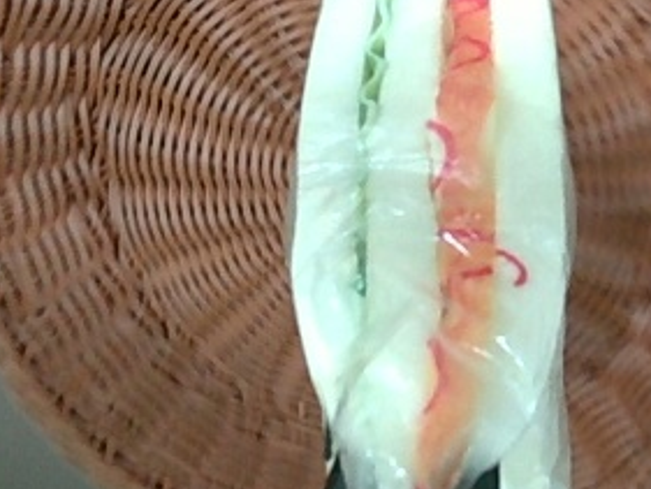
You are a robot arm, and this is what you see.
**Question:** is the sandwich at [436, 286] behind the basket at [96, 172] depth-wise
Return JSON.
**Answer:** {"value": false}

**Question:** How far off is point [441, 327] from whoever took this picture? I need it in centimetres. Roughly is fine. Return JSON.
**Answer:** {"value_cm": 15}

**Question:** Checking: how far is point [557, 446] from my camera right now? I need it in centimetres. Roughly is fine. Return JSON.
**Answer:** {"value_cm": 14}

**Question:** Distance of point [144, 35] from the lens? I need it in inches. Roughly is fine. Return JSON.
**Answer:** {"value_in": 14}

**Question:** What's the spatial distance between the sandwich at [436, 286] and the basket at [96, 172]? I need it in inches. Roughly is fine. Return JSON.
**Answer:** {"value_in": 10}

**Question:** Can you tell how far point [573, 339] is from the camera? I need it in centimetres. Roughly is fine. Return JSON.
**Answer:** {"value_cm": 33}

